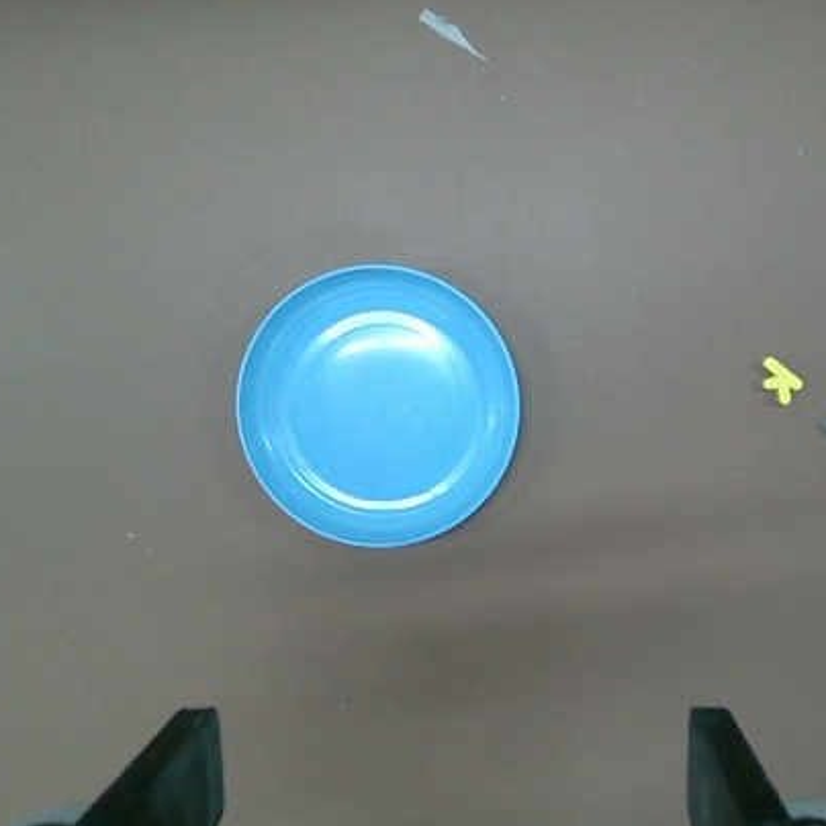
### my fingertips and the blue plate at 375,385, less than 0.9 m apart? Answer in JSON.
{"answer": true}

